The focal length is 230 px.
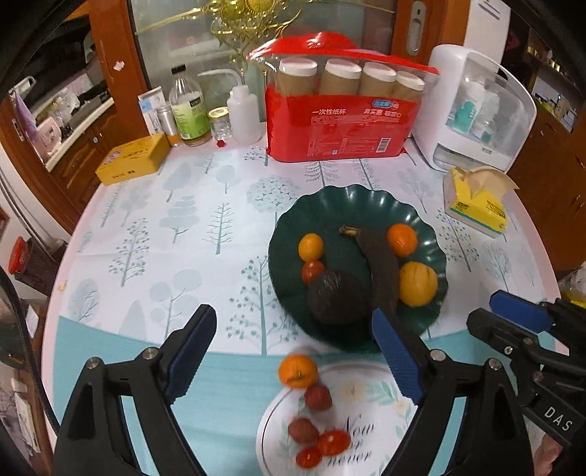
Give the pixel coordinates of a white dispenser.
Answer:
[476,110]

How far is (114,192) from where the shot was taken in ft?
1.259

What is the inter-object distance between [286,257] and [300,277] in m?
0.029

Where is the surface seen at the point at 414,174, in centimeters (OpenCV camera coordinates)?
(25.0, -15.1, 39.2)

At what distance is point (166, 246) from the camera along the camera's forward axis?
0.306 meters

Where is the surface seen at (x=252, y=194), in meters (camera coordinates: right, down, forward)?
(-0.065, -0.087, 0.357)

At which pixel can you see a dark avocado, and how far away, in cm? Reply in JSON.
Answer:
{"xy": [339, 297], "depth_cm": 21.1}

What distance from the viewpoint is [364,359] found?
0.745 feet

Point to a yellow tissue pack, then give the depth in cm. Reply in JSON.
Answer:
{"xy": [476, 205], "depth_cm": 28.8}

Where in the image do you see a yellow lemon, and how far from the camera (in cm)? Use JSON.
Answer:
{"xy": [418, 284], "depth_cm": 22.0}

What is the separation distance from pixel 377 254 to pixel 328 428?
0.693 ft

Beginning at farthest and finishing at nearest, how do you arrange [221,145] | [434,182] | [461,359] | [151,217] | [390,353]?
[221,145] → [434,182] → [151,217] → [461,359] → [390,353]

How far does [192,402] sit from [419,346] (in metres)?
0.250

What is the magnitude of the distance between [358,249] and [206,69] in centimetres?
53.4

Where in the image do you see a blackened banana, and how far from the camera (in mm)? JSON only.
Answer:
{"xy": [381, 264], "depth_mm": 248}

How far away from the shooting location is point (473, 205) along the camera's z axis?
0.291 metres

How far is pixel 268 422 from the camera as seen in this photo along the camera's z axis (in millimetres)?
191

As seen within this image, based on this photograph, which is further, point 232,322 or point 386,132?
point 386,132

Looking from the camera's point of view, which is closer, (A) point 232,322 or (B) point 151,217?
(A) point 232,322

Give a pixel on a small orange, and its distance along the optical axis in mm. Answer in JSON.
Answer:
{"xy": [297, 371], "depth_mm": 195}

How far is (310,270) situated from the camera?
0.851 feet

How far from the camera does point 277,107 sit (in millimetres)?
288

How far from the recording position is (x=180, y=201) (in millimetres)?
355
